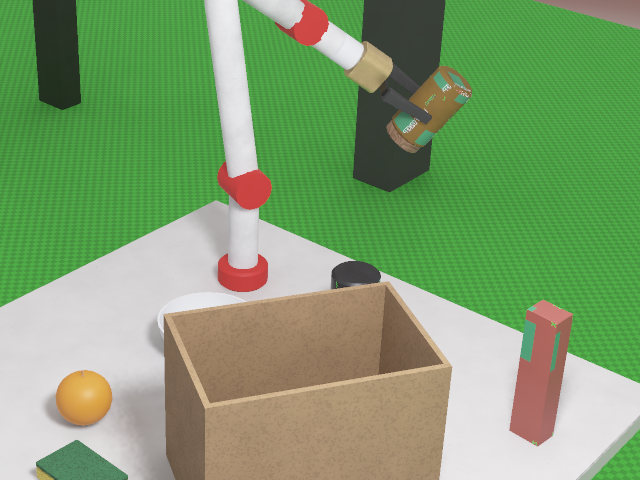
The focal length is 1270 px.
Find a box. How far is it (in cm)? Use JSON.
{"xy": [540, 372], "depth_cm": 167.8}
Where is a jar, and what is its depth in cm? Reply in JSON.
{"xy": [435, 103], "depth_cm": 205.8}
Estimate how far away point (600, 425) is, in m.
1.775
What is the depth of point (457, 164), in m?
4.612
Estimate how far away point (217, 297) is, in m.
1.934
